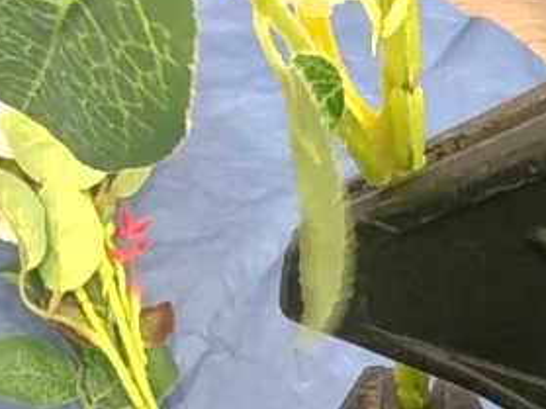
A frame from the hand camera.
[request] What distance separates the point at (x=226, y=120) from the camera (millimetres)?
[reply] Roughly 426 millimetres.
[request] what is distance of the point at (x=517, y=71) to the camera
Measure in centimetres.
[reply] Roughly 47.7 centimetres.
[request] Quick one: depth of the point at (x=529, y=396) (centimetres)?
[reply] Roughly 10.2 centimetres.
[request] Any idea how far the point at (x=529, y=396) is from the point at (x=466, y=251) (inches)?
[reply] Roughly 0.8 inches.
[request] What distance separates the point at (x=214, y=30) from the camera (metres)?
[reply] Roughly 0.455 metres.
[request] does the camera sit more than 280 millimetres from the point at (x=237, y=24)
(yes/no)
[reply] Yes.
